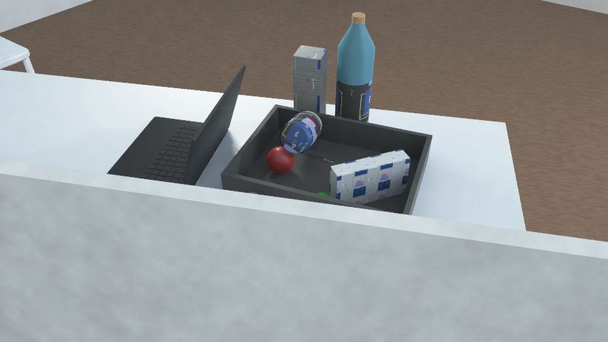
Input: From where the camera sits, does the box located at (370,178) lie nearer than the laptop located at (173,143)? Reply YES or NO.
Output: YES.
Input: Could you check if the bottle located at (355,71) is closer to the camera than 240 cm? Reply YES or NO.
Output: YES.
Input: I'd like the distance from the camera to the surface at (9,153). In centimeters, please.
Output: Around 124.9 cm.
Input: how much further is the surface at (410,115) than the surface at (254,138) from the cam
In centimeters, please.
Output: Around 20.8 cm.
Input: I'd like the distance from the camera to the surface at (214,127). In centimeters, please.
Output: Around 110.9 cm.
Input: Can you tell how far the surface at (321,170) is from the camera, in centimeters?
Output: Around 119.0 cm.
